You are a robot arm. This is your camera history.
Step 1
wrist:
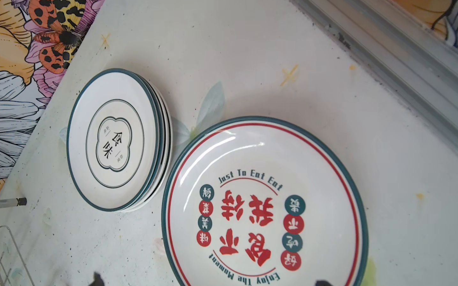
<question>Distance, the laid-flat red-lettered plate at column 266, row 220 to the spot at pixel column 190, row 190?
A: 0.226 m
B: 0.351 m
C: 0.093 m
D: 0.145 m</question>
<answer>C</answer>
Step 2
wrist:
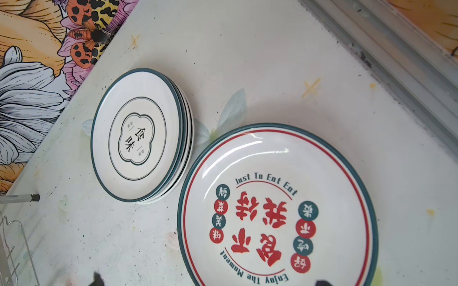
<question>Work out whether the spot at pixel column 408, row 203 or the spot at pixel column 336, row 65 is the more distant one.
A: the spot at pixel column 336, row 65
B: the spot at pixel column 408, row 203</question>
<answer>A</answer>
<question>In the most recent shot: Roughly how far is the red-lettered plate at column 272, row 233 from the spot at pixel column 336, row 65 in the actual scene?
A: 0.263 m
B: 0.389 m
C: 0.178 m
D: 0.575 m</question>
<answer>C</answer>
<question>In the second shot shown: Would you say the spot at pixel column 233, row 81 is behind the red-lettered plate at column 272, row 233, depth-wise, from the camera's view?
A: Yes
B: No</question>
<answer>A</answer>
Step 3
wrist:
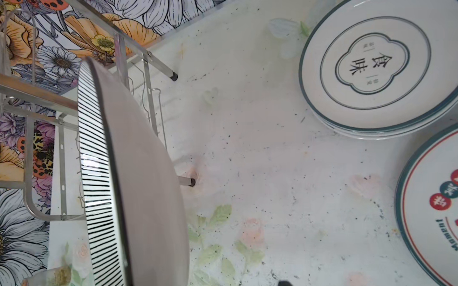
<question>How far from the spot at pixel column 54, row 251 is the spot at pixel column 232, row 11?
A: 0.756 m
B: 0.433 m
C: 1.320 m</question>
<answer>A</answer>
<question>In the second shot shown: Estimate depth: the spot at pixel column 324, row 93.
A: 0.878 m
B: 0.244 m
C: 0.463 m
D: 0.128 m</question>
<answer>B</answer>
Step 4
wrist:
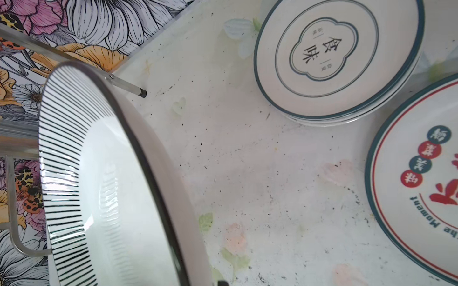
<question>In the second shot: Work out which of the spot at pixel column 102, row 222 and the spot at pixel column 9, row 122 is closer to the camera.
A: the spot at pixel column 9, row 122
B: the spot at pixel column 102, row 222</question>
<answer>B</answer>
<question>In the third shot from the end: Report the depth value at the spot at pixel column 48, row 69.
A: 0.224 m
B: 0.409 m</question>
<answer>B</answer>
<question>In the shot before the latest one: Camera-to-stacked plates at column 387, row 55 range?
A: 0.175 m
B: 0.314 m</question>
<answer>B</answer>
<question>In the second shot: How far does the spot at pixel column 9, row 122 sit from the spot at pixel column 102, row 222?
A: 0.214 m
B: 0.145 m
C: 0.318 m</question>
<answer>C</answer>
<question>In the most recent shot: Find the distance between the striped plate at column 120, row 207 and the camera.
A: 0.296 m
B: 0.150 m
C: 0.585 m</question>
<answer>B</answer>
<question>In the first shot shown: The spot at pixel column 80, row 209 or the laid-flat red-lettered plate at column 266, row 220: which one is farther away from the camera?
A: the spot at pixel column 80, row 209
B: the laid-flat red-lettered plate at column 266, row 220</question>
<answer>A</answer>
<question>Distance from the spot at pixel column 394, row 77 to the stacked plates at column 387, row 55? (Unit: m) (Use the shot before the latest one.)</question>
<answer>0.029 m.</answer>
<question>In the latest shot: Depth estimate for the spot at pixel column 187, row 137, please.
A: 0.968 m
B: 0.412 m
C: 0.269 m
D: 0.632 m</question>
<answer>B</answer>
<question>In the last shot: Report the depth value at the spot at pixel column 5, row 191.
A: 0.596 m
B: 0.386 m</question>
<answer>A</answer>
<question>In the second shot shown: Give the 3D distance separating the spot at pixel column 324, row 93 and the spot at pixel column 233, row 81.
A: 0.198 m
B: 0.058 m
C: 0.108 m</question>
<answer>C</answer>
